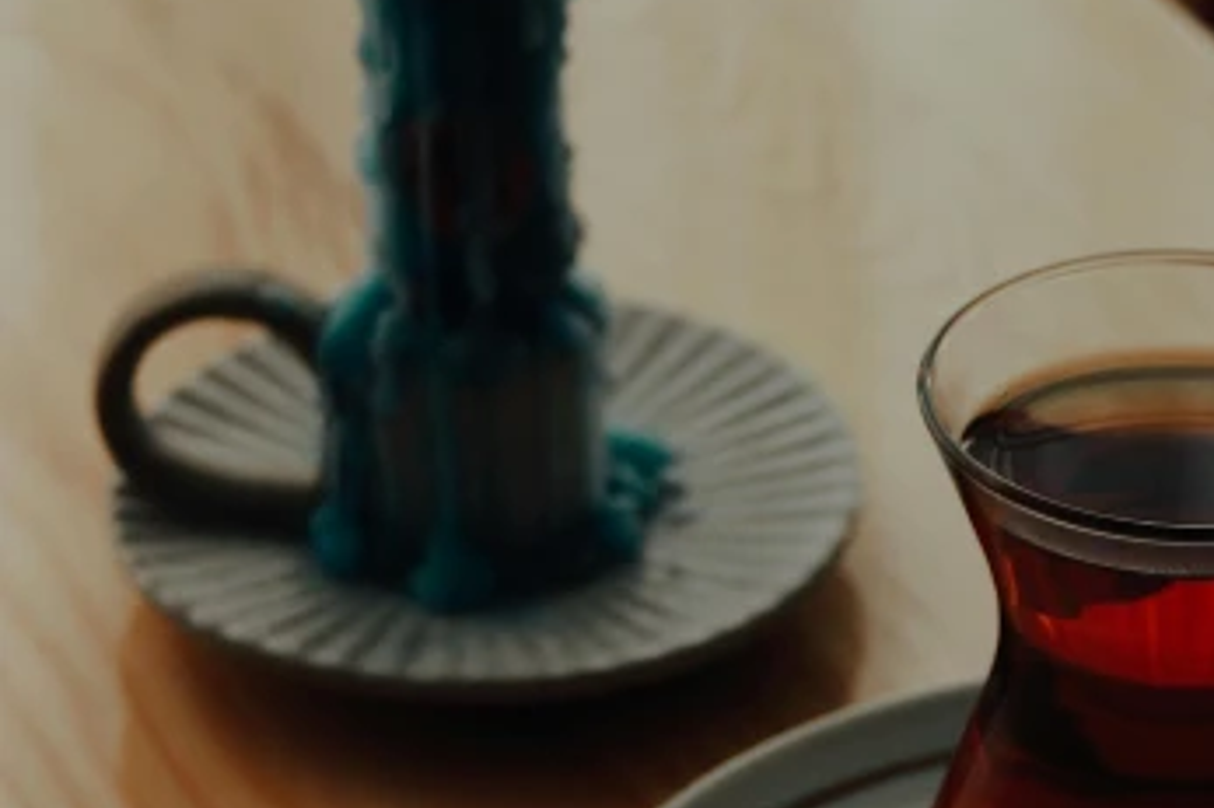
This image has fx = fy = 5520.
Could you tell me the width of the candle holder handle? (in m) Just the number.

0.03

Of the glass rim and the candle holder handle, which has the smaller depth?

glass rim

